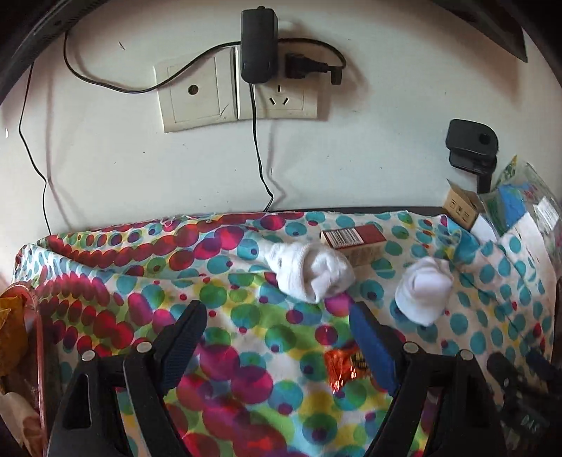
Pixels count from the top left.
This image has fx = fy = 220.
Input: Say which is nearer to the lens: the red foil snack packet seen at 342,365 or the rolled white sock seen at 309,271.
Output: the red foil snack packet
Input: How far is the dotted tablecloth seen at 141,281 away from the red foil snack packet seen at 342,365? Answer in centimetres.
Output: 18.6 cm
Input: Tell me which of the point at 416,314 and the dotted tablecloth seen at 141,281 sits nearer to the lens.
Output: the point at 416,314
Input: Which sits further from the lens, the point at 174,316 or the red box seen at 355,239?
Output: the red box seen at 355,239
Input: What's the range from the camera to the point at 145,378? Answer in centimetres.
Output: 5.0 cm
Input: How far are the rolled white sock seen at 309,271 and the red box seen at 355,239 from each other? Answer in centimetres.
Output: 6.4 cm
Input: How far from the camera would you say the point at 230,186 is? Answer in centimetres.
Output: 26.0 cm
